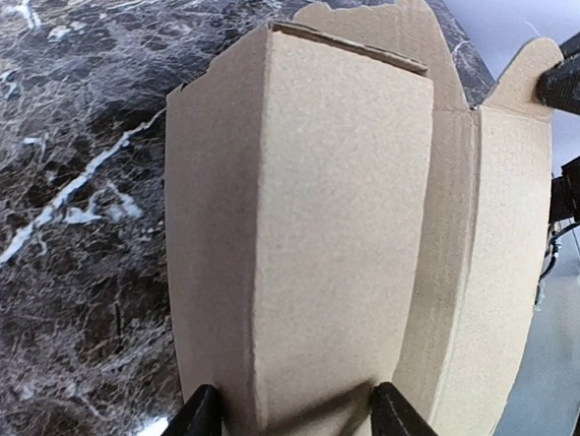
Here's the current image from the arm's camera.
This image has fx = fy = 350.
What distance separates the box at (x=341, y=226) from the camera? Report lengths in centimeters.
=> 7.5 cm.
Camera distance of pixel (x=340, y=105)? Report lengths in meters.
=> Looks like 0.070 m.
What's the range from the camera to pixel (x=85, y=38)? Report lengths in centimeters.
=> Looks like 18.5 cm.
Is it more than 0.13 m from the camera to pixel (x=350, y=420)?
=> No.
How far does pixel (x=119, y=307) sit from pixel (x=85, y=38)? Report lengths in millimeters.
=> About 176 mm.
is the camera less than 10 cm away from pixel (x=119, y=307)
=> No.
